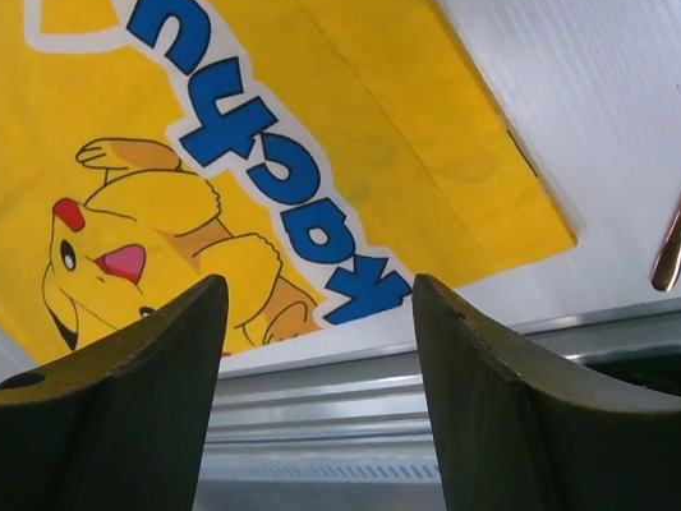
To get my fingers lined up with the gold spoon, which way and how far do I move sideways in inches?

Right by 6.6 in.

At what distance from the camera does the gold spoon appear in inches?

9.3 in.

